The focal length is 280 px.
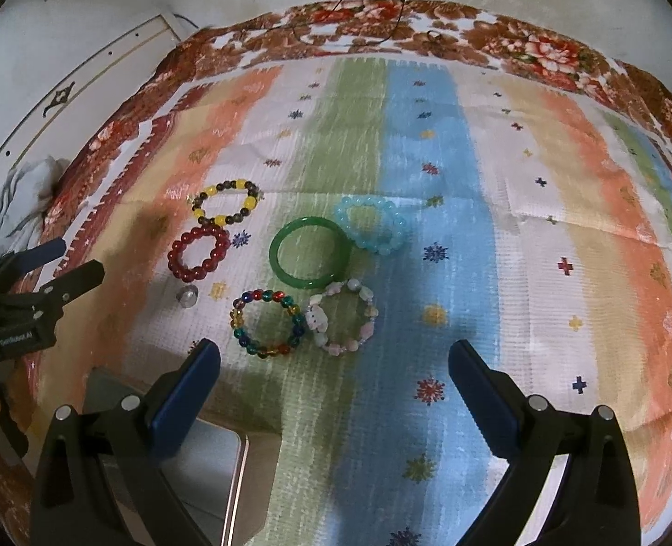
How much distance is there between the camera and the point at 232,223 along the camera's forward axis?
0.291 meters

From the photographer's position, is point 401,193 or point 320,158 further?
point 320,158

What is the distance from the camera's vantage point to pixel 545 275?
21.6cm

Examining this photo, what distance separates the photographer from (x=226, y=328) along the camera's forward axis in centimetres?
23.5

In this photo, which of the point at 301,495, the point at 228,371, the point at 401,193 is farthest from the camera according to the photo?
the point at 401,193

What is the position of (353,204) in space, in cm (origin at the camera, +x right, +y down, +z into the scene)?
(1.7, -7.1, 28.3)

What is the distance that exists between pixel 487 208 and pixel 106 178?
2.122 feet

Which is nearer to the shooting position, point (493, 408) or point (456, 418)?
point (493, 408)

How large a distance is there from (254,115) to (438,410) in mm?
470

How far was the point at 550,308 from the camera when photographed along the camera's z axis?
201 millimetres

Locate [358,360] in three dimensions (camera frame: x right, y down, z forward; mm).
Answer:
(17, 67, 210)

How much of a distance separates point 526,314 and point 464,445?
0.400ft

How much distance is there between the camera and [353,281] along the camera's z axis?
239 mm

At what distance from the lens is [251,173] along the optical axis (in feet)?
1.074

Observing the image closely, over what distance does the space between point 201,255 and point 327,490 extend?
0.821 ft

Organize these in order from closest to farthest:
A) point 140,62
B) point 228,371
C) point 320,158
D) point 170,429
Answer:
point 170,429, point 228,371, point 320,158, point 140,62

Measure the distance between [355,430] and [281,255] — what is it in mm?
168

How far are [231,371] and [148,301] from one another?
12.7 centimetres

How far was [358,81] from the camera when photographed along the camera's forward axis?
418 millimetres

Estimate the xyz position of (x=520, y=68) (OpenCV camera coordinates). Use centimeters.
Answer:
(45.4, -49.4, 43.9)

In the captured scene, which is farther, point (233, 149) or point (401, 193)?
point (233, 149)

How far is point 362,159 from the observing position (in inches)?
12.41

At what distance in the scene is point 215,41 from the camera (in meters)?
0.638
